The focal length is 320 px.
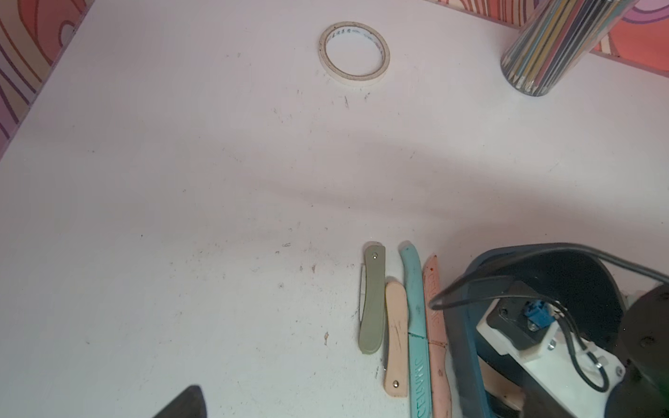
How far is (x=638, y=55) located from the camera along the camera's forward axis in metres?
0.515

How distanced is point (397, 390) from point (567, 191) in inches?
12.58

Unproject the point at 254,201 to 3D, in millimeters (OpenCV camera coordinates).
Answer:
(-80, -6, 331)

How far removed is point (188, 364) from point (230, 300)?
58 millimetres

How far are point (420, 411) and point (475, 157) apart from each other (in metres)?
0.276

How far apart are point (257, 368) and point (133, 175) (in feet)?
0.692

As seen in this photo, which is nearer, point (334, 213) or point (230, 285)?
point (230, 285)

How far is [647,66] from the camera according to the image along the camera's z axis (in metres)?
0.510

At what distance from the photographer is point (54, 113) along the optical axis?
339 millimetres

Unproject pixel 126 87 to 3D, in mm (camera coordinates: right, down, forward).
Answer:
(-219, -119, 360)

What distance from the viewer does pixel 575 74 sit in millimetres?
470

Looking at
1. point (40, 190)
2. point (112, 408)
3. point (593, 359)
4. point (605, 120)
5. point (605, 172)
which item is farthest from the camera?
point (605, 120)

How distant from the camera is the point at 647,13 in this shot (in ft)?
1.527

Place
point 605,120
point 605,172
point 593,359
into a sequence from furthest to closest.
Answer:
1. point 605,120
2. point 605,172
3. point 593,359

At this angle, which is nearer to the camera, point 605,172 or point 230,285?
point 230,285

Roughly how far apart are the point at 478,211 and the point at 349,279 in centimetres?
17.3

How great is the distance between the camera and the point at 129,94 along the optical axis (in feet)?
1.173

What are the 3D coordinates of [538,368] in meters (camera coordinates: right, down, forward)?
(0.138, 0.101, 0.200)

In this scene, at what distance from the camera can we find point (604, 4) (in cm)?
32.6

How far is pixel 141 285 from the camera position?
0.954ft

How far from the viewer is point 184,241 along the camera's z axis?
0.309 meters

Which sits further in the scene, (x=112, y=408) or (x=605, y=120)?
(x=605, y=120)

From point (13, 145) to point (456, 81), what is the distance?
488mm
